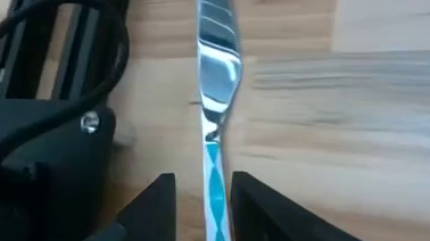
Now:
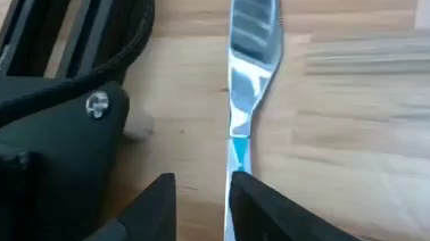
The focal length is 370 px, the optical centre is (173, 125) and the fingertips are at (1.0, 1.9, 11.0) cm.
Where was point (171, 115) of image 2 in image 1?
[150, 124]
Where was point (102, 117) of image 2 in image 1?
[95, 132]
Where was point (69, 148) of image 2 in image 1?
[70, 157]
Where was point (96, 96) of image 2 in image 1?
[88, 115]
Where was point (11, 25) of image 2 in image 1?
[5, 52]
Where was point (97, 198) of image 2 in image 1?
[96, 197]
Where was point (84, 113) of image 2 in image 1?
[80, 129]
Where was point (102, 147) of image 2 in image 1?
[97, 155]
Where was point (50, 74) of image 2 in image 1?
[42, 92]
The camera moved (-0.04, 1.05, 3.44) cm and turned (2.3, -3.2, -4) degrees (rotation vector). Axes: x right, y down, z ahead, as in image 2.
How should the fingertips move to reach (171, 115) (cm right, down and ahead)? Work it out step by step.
In image 1: (150, 124)
Lens distortion: small
With the camera's turn undone = (150, 124) rotated by (-2.3, 3.2, 4) degrees = (170, 138)
Shift in y = 138 - 115 = 23 px
Pixels from centre = 138 - 125 = 13 px
Depth = (focal length · move down - pixels from centre · move ahead) / shift = (370 · 1.05 - 13 · 3.44) / 23 = (388.5 - 44.72) / 23 = 343.78 / 23 = 14.9 cm
Right of the camera = (x - centre x) · depth / focal length = (171 - 173) · 14.9 / 370 = -0.1 cm
Down from the camera = (y - centre y) · depth / focal length = (115 - 125) · 14.9 / 370 = -0.4 cm
From the fingertips = (right, down, depth) - fingertips = (-0.1, -0.4, 14.9) - (1.0, 1.9, 11.0) = (-1.1, -2.3, 3.9) cm
Is that point where the fingertips would close? no
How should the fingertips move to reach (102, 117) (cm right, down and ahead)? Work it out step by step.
In image 1: (95, 132)
Lens distortion: small
With the camera's turn undone = (95, 132) rotated by (-2.3, 3.2, 4) degrees = (115, 142)
Shift in y = 142 - 117 = 25 px
Pixels from centre = 142 - 125 = 17 px
Depth = (focal length · move down - pixels from centre · move ahead) / shift = (370 · 1.05 - 17 · 3.44) / 25 = (388.5 - 58.48) / 25 = 330.02 / 25 = 13.2 cm
Right of the camera = (x - centre x) · depth / focal length = (102 - 173) · 13.2 / 370 = -2.5 cm
Down from the camera = (y - centre y) · depth / focal length = (117 - 125) · 13.2 / 370 = -0.3 cm
From the fingertips = (right, down, depth) - fingertips = (-2.5, -0.3, 13.2) - (1.0, 1.9, 11.0) = (-3.5, -2.2, 2.2) cm
Is that point where the fingertips would close? no
